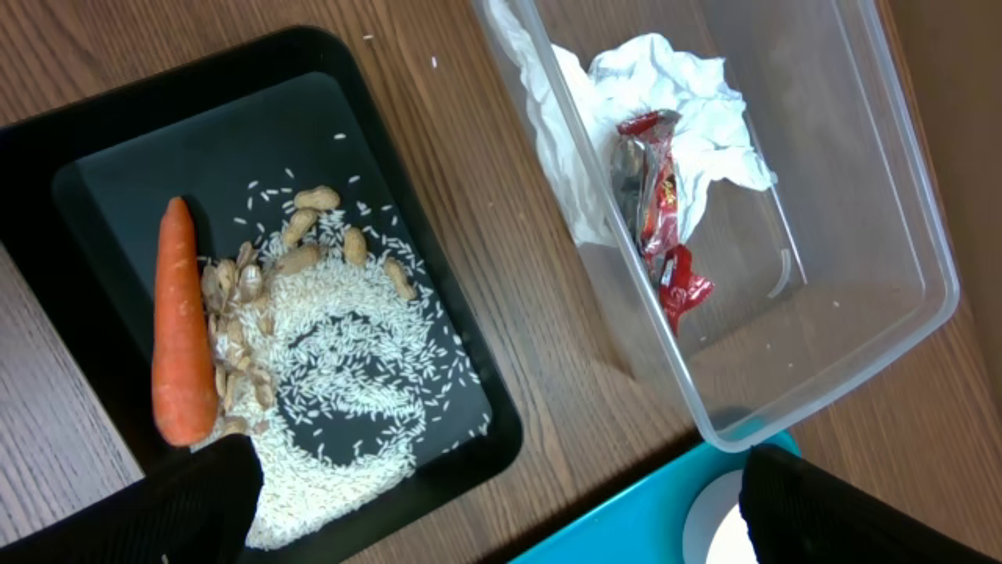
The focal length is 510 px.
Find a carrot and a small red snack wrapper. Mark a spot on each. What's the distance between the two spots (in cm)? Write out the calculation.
Carrot: pixel (185, 400), depth ≈ 26.9 cm
Small red snack wrapper: pixel (645, 193), depth ≈ 29.7 cm
Offset in the image plane ≈ 27.8 cm
Depth offset = 29.7 − 26.9 = 2.8 cm
Distance = √(offset in the image plane² + depth offset²) = √(27.8² + 2.8²) = 27.9 cm
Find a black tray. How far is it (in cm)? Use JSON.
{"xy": [88, 279], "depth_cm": 27.6}
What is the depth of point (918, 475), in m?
0.433
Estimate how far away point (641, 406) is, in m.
0.367
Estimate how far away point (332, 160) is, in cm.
30.5
